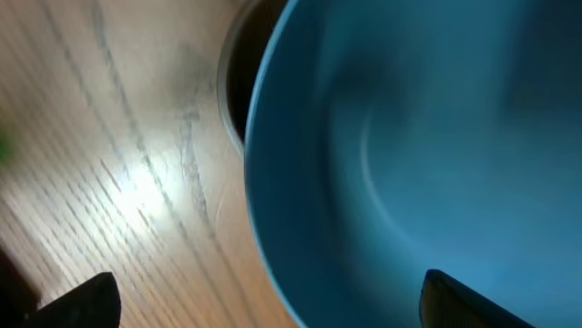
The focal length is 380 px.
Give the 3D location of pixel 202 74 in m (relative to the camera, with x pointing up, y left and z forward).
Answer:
(0.040, 0.039, 0.164)

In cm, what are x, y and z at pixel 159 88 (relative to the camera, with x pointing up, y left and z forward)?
(3.4, 6.0, 16.8)

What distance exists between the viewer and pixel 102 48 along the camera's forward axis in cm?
16.4

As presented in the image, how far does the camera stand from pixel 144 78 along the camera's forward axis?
16.7 centimetres

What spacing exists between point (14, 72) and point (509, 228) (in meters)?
0.239

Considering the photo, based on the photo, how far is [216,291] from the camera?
20.1cm

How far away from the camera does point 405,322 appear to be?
17.3 cm

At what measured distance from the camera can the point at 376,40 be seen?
14.6cm

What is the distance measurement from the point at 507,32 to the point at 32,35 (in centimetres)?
20.0

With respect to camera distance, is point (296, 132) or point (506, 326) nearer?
point (506, 326)

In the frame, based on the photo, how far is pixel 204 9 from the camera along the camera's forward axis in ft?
0.512

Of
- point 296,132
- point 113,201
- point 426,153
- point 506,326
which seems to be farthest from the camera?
point 113,201

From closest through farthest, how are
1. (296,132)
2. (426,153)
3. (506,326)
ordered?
1. (506,326)
2. (296,132)
3. (426,153)

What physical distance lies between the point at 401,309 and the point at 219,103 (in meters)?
0.124

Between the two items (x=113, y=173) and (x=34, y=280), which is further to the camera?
(x=34, y=280)

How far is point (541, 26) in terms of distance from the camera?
147mm

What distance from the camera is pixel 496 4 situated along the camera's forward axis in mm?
143

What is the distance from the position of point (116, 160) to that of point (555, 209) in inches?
7.92

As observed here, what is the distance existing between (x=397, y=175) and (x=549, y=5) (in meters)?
0.083

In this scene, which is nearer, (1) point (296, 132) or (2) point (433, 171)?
(1) point (296, 132)

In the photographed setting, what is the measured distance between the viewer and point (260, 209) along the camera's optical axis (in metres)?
0.131

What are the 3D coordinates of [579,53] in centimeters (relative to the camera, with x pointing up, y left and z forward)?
(4.2, -10.8, 15.0)

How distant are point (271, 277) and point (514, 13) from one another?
131 millimetres
